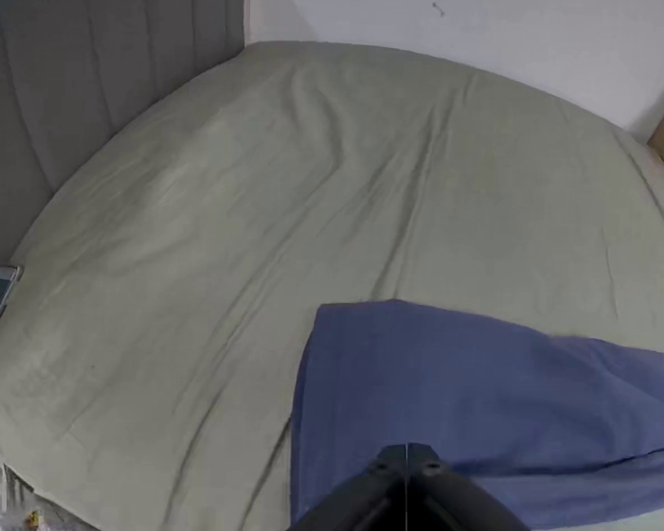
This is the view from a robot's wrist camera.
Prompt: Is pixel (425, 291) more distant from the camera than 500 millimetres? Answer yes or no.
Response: No

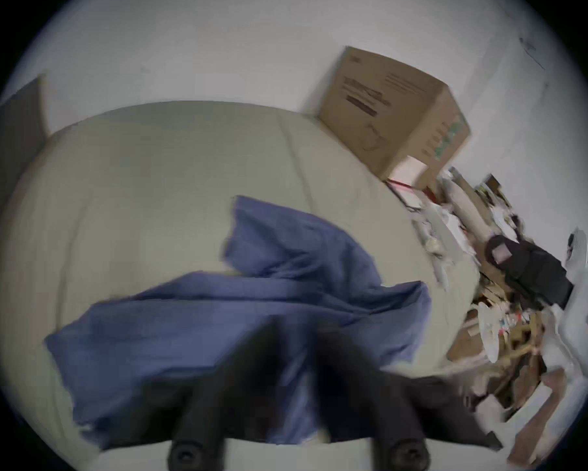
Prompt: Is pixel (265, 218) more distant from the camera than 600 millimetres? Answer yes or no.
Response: No

